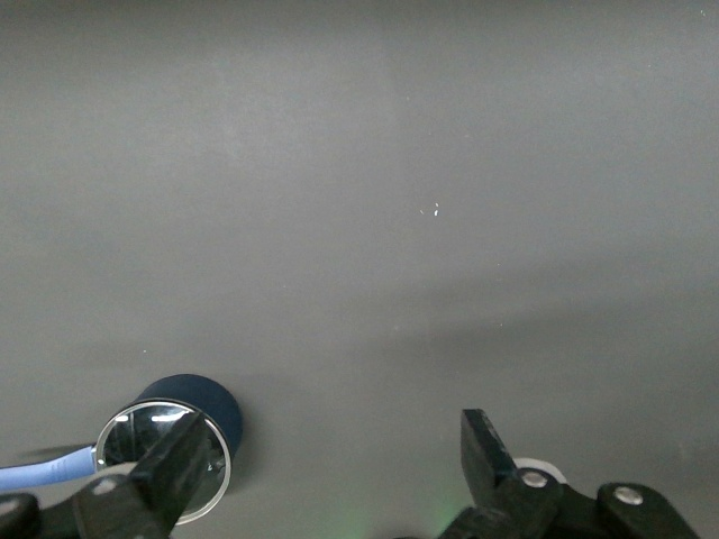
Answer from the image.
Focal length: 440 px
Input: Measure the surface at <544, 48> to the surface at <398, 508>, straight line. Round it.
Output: 68 centimetres.
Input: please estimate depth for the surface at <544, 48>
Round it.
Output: 53 centimetres.
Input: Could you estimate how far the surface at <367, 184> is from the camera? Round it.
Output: 57 centimetres.
